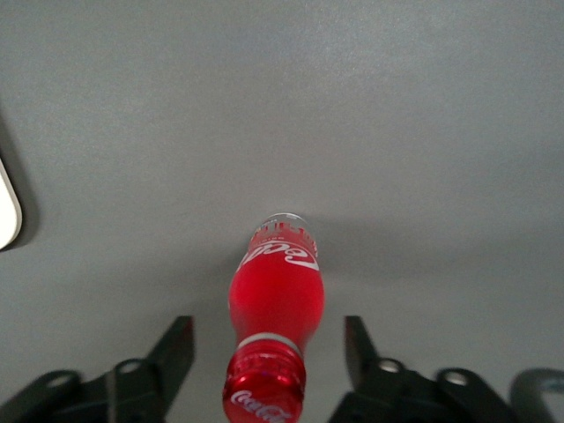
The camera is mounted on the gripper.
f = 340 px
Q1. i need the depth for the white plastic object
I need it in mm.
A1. 285 millimetres

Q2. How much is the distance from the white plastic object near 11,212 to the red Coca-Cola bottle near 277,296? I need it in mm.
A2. 266 millimetres

